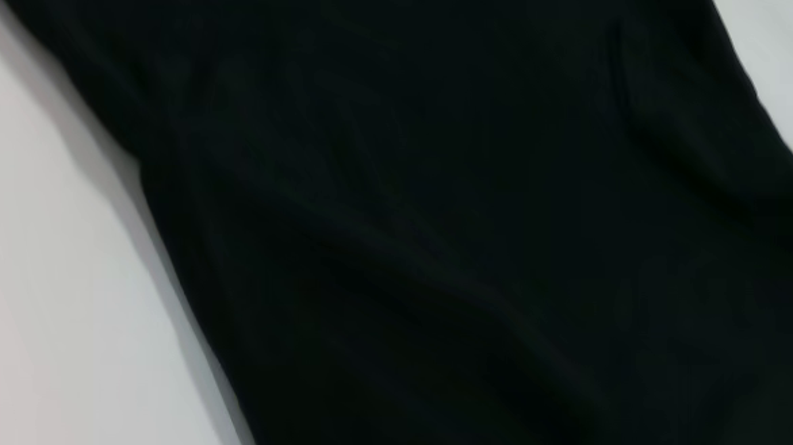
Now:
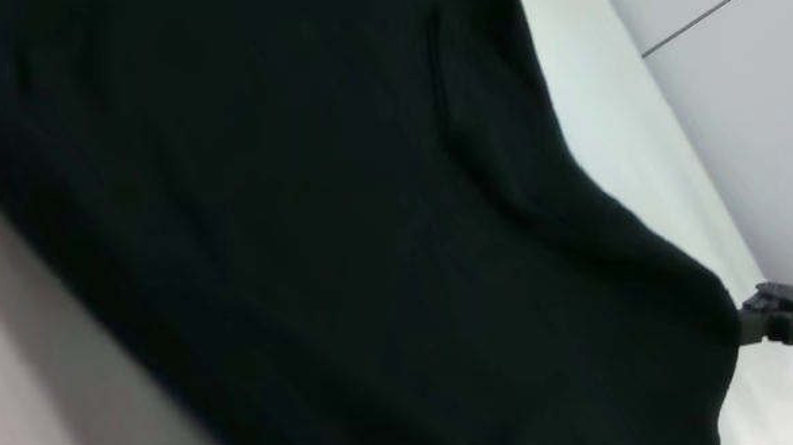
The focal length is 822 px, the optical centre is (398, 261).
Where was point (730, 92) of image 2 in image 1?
out of view
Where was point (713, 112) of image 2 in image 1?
out of view
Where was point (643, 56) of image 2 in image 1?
out of view
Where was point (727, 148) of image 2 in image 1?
out of view
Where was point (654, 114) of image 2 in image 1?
out of view
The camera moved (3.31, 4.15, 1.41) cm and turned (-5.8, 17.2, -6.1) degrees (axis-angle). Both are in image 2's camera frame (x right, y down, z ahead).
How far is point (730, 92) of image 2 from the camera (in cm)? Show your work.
Same point in image 1: out of view, so can't triangulate
Depth by eye ~ 87.8 cm
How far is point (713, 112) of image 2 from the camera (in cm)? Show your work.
Same point in image 1: out of view, so can't triangulate
Depth by eye ~ 88.8 cm
